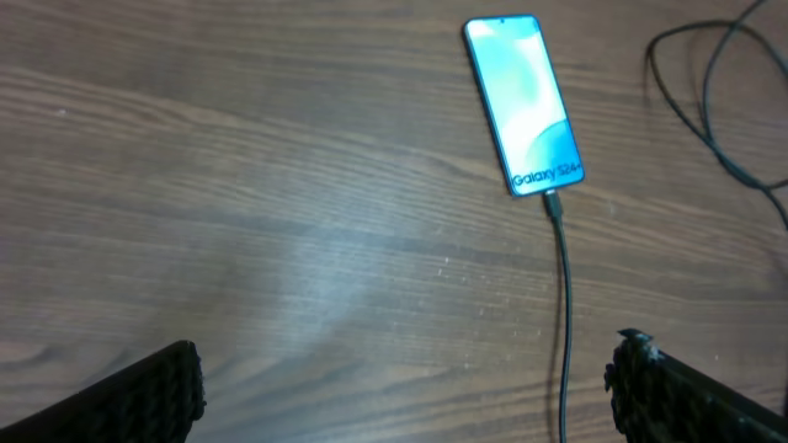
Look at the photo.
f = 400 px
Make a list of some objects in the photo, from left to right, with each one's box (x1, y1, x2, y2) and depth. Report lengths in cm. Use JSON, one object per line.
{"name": "blue smartphone", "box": [464, 15, 585, 196], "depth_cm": 33.7}
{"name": "black charging cable", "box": [544, 190, 573, 443], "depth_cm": 33.6}

